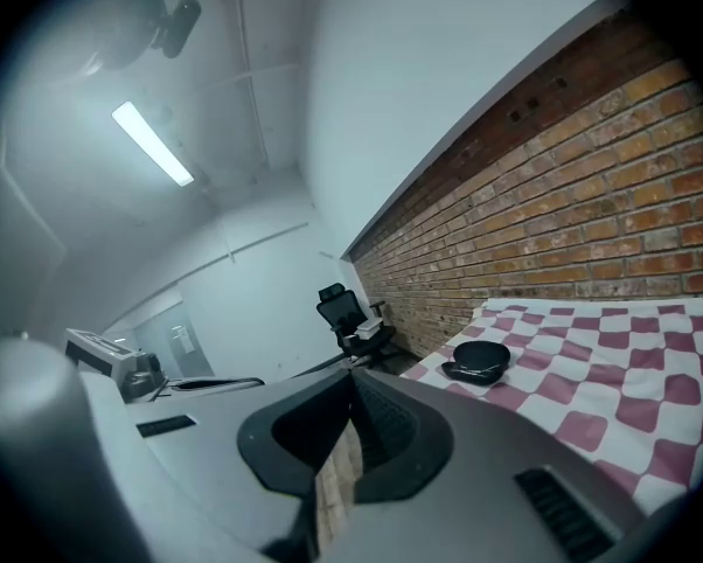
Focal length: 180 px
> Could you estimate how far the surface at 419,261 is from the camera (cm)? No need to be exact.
About 111 cm
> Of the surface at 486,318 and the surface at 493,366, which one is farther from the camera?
The surface at 486,318
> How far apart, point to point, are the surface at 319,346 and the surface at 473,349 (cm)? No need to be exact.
About 235 cm
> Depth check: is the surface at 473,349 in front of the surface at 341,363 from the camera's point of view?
Yes
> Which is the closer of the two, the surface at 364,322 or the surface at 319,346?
The surface at 364,322
